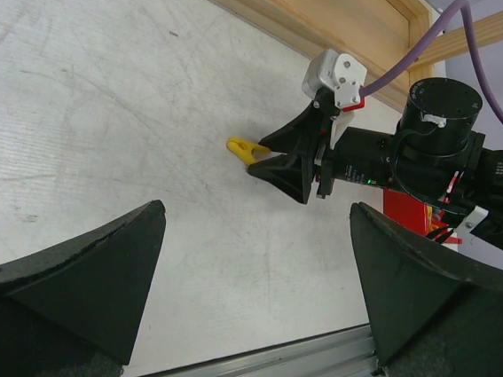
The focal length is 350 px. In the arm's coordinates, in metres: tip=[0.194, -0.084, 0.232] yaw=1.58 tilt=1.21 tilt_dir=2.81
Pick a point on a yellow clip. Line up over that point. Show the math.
Yellow clip: pixel (243, 148)
Where the gripper would land: (107, 222)
Error right in the picture ≈ 0.142 m
Error up in the picture ≈ 0.091 m
Picture right, in the arm's axes = (cos(yaw), sin(yaw)) = (cos(1.58), sin(1.58)) = (-0.009, 1.000)
Picture up, in the arm's axes = (-sin(yaw), cos(yaw)) = (-1.000, -0.009)
Move = error right · picture right + error up · picture up = 0.142 · (-0.009, 1.000) + 0.091 · (-1.000, -0.009) = (-0.092, 0.141) m
New position = tip + move = (0.194, -0.084) + (-0.092, 0.141) = (0.102, 0.057) m
Distance to move = √((-0.092)² + 0.141²) = 0.168 m
Lined up to begin with (within 0.02 m)? 0.168 ≥ 0.02, so no
